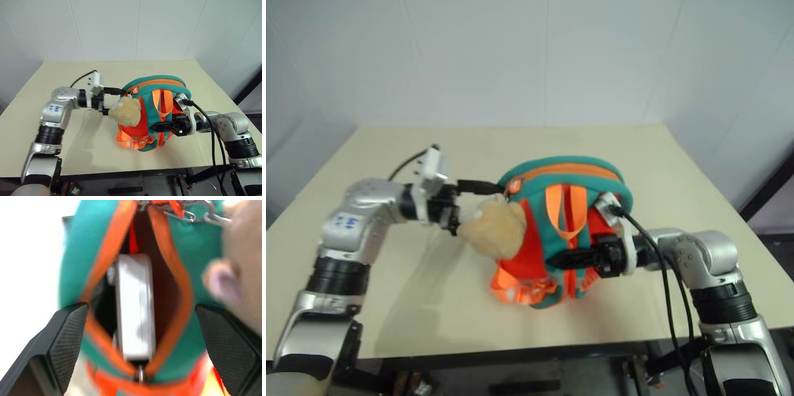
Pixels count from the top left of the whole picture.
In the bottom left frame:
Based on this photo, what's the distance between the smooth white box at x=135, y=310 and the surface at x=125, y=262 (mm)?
The distance is about 33 millimetres.
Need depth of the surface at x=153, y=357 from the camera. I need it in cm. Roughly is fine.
11 centimetres or so.
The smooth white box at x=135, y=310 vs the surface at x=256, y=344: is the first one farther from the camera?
yes
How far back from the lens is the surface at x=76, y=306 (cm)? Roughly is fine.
Looks like 9 centimetres.
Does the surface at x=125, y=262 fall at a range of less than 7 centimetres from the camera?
no
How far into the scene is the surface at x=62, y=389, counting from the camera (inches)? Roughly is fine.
3 inches from the camera.
